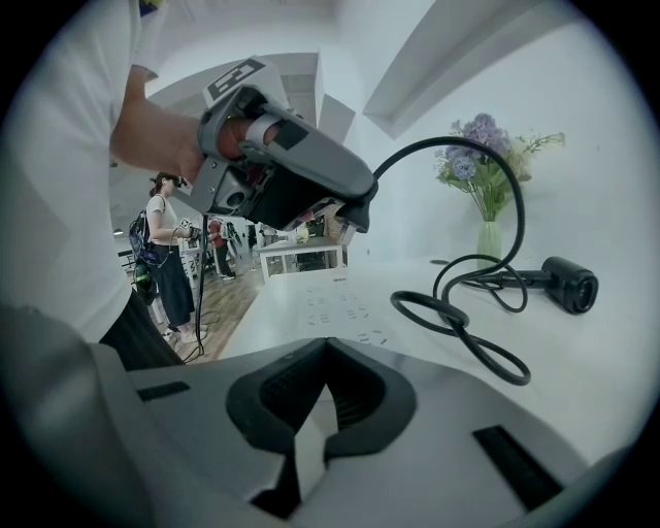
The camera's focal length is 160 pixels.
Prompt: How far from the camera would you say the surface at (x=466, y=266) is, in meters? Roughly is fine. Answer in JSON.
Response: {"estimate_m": 0.36}

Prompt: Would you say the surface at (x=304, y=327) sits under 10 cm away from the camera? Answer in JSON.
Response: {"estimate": false}

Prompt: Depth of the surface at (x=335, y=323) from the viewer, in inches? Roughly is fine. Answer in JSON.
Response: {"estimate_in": 8}

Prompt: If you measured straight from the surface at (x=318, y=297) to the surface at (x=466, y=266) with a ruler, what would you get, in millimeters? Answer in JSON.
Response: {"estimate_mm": 425}

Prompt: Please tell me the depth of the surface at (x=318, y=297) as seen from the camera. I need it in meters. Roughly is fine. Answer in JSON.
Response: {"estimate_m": 0.30}

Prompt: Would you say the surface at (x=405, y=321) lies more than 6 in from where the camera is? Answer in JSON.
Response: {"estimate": true}

